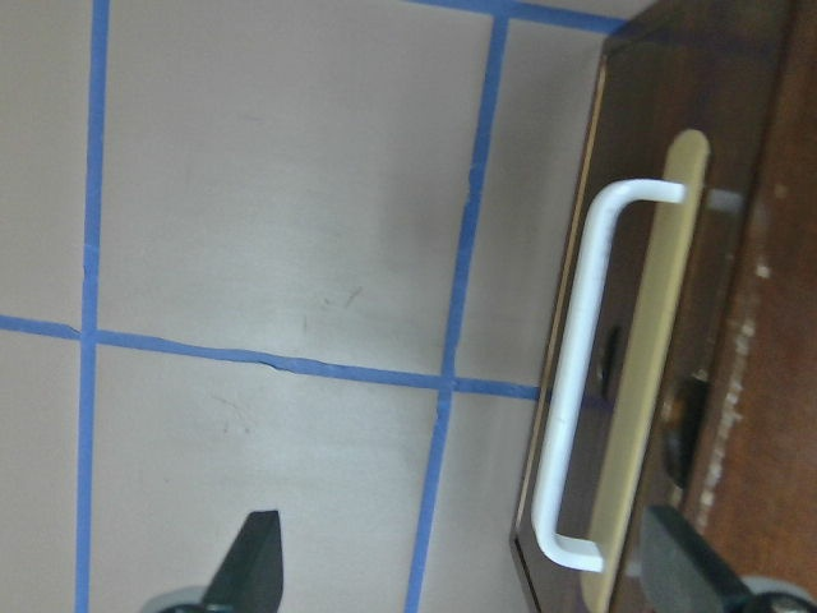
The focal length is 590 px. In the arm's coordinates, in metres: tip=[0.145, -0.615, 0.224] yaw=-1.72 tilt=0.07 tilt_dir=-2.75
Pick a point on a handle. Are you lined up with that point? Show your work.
Handle: at (580, 554)
Spot straight below the gripper: (420, 332)
Error right in the picture ≈ 0.060 m
Error up in the picture ≈ -0.066 m
Picture right, in the arm's axes = (cos(yaw), sin(yaw)) = (cos(-1.72), sin(-1.72)) = (-0.149, -0.989)
Picture up, in the arm's axes = (-sin(yaw), cos(yaw)) = (0.989, -0.149)
Move = error right * picture right + error up * picture up = 0.060 * (-0.149, -0.989) + (-0.066) * (0.989, -0.149) = (-0.074, -0.050) m
Target = tip + move = (0.145, -0.615) + (-0.074, -0.050) = (0.071, -0.665) m
Distance to move = sqrt((-0.074)^2 + (-0.050)^2) = 0.089 m
Lined up (within 0.02 m)? 0.089 >= 0.02, so no
